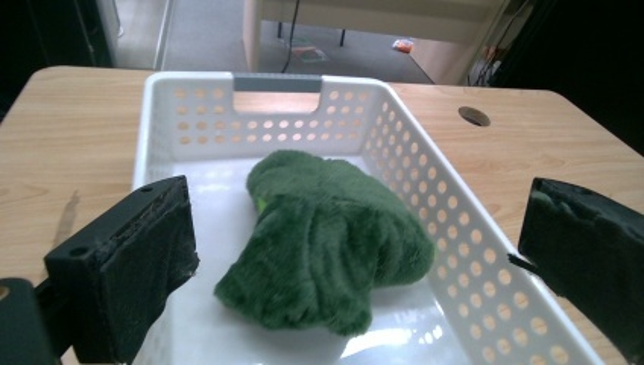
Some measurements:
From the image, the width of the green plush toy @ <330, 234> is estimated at 0.12 meters.
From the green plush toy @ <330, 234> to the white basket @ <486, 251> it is 0.10 meters.
